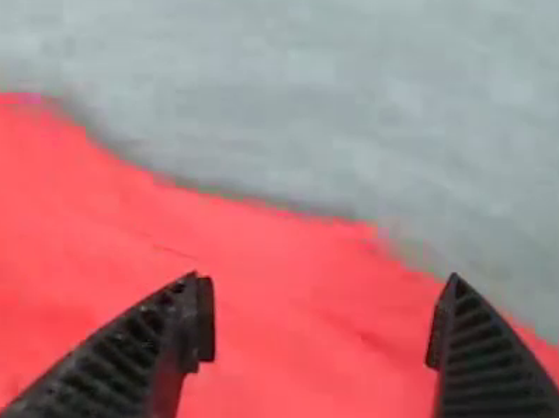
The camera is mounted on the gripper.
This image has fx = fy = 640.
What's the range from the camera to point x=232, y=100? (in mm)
206 mm.
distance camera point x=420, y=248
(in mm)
203 mm.
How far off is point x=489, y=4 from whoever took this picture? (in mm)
195 mm.
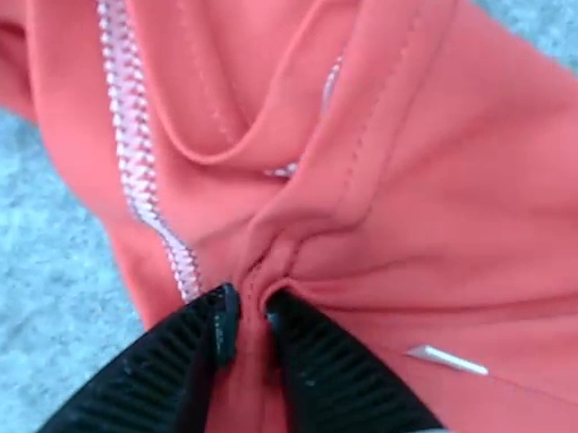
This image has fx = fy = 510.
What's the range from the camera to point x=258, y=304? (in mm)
128 mm.
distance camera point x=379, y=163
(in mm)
124 mm.
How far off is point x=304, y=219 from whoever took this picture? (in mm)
123 mm.
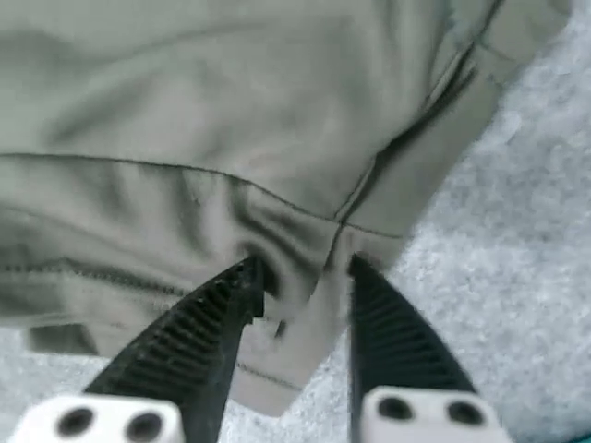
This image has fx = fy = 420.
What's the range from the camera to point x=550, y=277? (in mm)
147 mm.
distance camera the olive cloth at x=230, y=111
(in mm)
110 mm.
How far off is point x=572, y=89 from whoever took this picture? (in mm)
113 mm.
